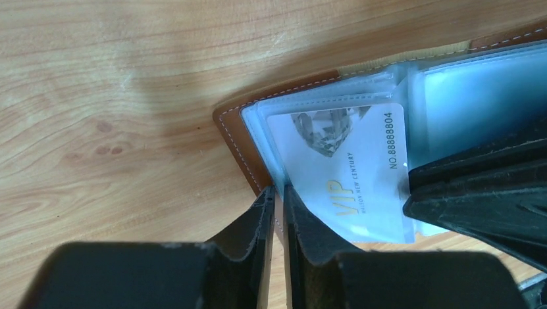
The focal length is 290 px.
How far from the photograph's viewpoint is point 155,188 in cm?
13.5

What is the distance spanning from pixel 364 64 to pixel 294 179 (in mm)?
65

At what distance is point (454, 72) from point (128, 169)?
0.142m

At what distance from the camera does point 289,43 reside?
0.123 meters

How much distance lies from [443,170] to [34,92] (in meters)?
0.156

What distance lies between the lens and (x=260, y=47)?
121 mm

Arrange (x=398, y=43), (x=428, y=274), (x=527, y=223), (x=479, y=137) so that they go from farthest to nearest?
1. (x=398, y=43)
2. (x=479, y=137)
3. (x=527, y=223)
4. (x=428, y=274)

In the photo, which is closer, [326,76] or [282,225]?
[326,76]

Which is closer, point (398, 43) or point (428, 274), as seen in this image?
point (428, 274)

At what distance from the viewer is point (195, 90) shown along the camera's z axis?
121 mm

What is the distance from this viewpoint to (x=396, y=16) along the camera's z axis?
0.430 ft

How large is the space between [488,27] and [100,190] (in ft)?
0.692

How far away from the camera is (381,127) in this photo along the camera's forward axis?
0.365 ft

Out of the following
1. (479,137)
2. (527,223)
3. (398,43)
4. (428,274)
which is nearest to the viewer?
(428,274)

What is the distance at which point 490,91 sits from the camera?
0.355 ft

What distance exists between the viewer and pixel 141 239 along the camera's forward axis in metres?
0.145

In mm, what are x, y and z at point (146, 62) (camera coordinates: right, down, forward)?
(-49, -36, 111)

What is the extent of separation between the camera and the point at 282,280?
188mm

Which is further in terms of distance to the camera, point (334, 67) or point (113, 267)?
point (334, 67)

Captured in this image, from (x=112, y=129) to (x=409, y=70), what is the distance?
0.124 metres

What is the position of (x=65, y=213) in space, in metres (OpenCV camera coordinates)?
(-0.093, 0.027, 0.128)

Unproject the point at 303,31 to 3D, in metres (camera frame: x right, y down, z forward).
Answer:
(0.013, -0.053, 0.123)

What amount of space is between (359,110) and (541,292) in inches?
15.58
